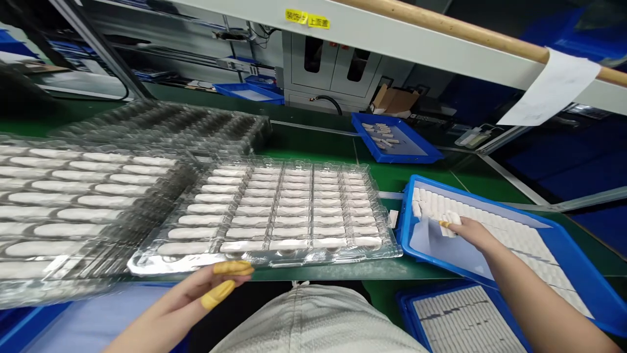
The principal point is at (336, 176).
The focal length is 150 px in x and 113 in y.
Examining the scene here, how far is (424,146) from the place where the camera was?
0.878 meters

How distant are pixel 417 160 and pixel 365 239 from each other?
1.964ft

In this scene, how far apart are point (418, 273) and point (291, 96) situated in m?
1.637

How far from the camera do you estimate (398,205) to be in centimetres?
55.4

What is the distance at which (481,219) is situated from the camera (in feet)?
1.935

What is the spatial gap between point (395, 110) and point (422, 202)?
1.021 meters

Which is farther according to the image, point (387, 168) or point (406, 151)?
point (406, 151)

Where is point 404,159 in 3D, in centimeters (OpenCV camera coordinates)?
(32.7, -10.7, 73.0)

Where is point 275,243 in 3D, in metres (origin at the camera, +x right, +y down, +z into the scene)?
(-0.130, 0.192, 0.328)

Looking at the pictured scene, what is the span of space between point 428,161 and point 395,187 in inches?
10.06

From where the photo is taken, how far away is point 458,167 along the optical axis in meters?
1.264

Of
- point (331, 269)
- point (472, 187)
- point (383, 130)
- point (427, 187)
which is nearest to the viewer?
point (331, 269)

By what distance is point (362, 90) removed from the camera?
1.252 m

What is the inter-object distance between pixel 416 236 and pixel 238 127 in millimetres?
825

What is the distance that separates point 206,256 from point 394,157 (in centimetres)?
73.9

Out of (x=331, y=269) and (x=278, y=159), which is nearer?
(x=331, y=269)

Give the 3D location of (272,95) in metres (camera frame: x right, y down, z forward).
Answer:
(-0.620, -1.046, 1.497)

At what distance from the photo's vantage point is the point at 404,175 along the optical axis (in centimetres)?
78.4

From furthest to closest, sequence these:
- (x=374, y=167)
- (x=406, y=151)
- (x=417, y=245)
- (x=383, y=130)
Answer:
(x=383, y=130)
(x=406, y=151)
(x=374, y=167)
(x=417, y=245)

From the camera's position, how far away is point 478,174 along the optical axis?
1131 mm

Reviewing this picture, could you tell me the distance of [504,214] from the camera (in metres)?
0.621

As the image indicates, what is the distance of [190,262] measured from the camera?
26.0 centimetres

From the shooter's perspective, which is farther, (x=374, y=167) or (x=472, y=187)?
(x=472, y=187)
